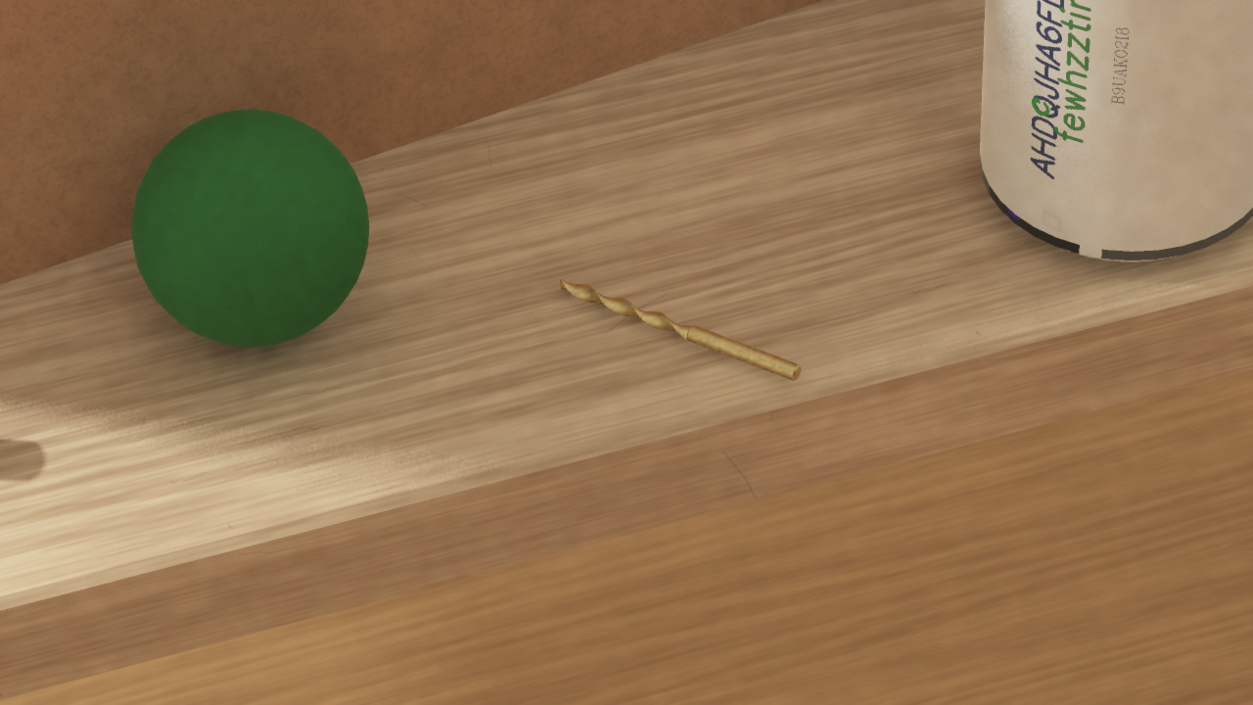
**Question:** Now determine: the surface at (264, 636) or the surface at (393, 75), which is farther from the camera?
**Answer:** The farther one is the surface at (264, 636).

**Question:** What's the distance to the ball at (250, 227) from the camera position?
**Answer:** Its depth is about 883 mm.

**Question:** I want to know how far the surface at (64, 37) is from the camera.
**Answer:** 900 mm or so.

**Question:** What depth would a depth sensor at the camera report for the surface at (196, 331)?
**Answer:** The surface at (196, 331) sits about 903 mm away.

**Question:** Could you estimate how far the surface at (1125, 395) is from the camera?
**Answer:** 936 mm.

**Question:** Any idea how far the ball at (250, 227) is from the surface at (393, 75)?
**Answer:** Roughly 80 mm in a straight line.

